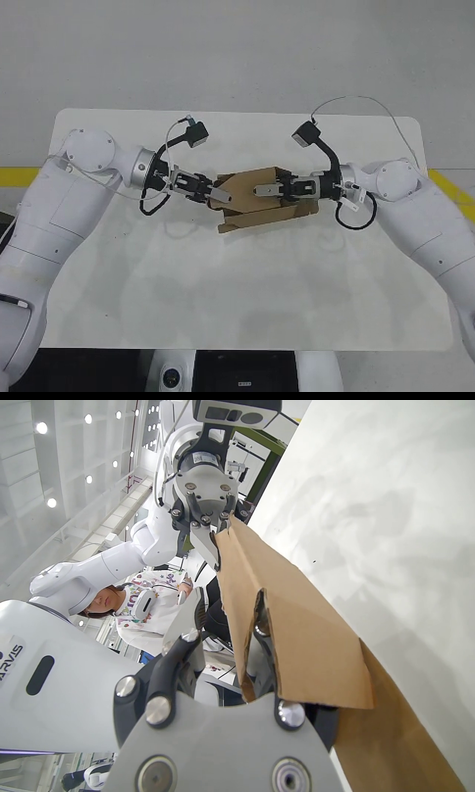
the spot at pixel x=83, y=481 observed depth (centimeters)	410
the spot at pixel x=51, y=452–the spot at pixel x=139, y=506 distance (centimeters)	245
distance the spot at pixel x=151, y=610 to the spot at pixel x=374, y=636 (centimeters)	89
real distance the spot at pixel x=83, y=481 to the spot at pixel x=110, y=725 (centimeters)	588
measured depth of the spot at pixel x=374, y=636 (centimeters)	18
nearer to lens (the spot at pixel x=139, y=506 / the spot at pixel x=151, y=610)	spot at pixel x=151, y=610
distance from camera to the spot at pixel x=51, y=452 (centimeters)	309
